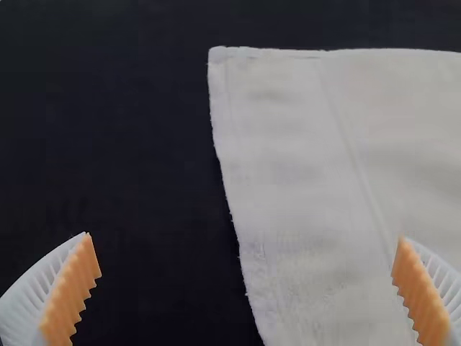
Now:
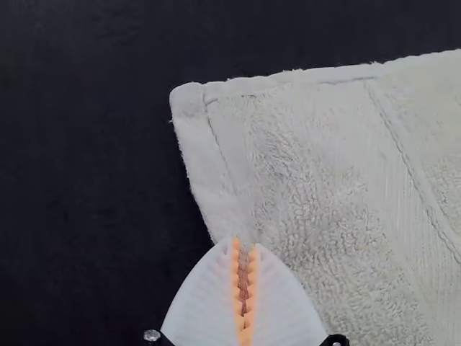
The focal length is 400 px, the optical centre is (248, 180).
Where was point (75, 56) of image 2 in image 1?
[153, 12]
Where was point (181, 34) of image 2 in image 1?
[216, 12]
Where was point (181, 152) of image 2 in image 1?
[207, 66]
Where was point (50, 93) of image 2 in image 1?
[137, 28]
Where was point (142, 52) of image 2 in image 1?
[194, 17]
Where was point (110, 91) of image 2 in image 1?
[174, 33]
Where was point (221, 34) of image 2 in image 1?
[238, 16]
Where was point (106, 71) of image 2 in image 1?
[172, 23]
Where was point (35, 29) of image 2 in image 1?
out of view
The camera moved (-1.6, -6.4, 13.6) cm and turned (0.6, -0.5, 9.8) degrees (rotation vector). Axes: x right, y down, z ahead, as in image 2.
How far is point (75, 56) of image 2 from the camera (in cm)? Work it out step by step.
Same point in image 1: (153, 12)
Lens distortion: too large to triangulate
Depth by eye ≈ 17.2 cm
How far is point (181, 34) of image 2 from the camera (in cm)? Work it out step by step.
Same point in image 1: (216, 12)
Lens distortion: too large to triangulate
Depth by eye ≈ 17.7 cm
